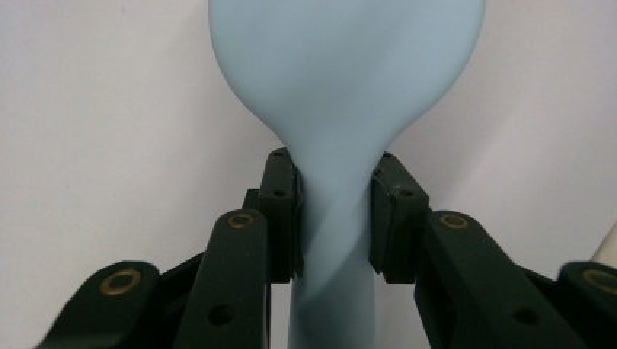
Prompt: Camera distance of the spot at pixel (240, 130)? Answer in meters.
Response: 0.163m

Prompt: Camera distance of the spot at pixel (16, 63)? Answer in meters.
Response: 0.178m

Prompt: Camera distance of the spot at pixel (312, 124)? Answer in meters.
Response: 0.082m

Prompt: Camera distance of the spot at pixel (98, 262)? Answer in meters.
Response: 0.162m

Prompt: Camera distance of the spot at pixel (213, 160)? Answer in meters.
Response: 0.163m

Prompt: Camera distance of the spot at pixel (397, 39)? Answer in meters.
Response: 0.070m

